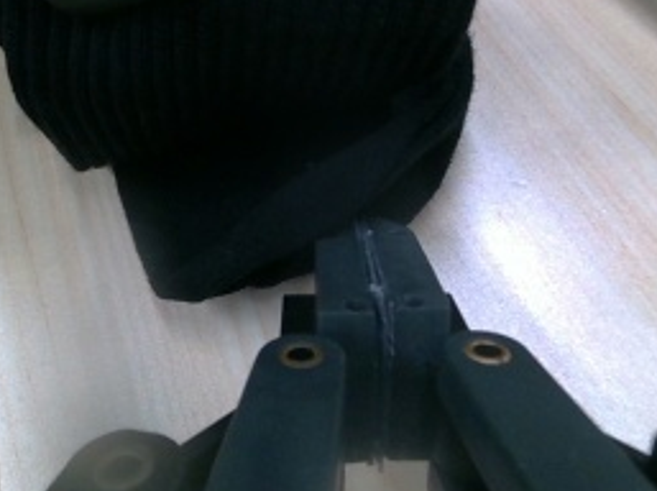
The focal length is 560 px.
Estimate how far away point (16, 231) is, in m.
0.139
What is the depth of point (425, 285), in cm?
7.6
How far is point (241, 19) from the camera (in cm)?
8.3
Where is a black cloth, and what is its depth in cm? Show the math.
Location: (264, 93)
Endpoints: (26, 112), (463, 112)
Span in the image = 463 - 26 = 437 px
Physical span: about 7.9 cm
Distance = focal length * physical span / span in the image = 560 * 7.9 / 437 = 10.1 cm
